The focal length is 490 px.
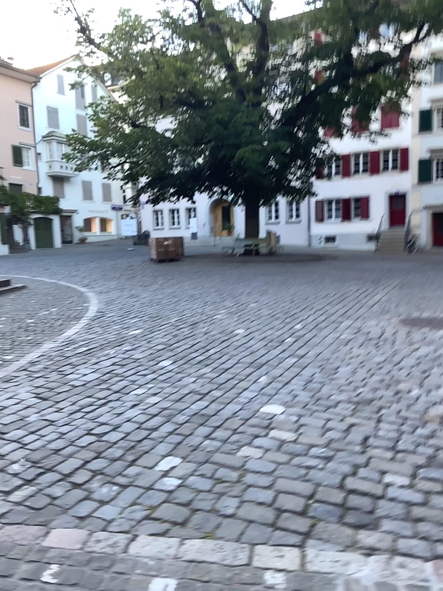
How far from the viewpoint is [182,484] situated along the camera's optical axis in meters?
2.61

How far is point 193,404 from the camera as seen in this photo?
3.77 meters

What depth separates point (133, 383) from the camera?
4.25 meters

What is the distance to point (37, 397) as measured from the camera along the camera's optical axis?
3.93m

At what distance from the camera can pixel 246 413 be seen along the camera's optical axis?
356 centimetres

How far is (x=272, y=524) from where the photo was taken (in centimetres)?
223

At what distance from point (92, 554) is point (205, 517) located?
20.9 inches

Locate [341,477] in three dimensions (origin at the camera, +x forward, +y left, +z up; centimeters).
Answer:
(263, -65, -101)

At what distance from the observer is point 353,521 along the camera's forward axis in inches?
88.0

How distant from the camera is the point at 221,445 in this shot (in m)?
3.06

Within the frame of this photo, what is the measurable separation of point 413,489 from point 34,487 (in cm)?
198

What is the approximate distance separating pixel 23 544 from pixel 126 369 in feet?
8.27

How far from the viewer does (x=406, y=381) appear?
403 cm

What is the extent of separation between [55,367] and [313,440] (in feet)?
8.90

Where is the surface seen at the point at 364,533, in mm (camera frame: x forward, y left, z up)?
(2160, -635, -1076)

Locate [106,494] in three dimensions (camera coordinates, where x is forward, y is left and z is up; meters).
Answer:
(2.54, 0.59, -1.06)
